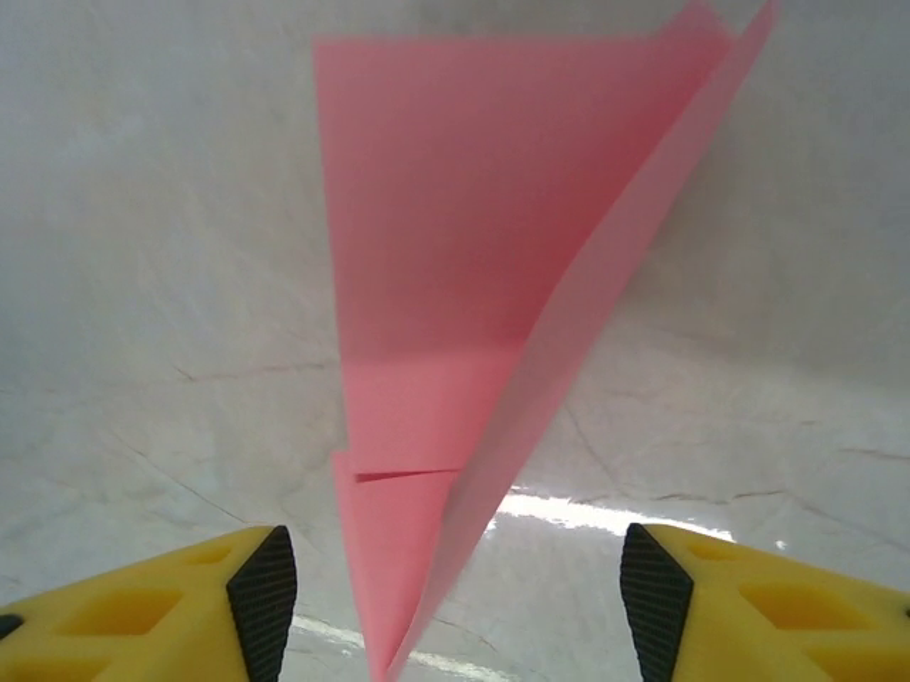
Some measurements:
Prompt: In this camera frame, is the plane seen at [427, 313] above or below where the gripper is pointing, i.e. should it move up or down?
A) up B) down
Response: A

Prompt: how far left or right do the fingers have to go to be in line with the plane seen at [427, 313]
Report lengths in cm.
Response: 0.7cm left

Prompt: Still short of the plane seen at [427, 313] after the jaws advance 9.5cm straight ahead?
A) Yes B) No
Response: B

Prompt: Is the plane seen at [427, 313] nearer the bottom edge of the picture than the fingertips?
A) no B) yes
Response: A

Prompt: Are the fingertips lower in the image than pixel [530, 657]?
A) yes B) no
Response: B

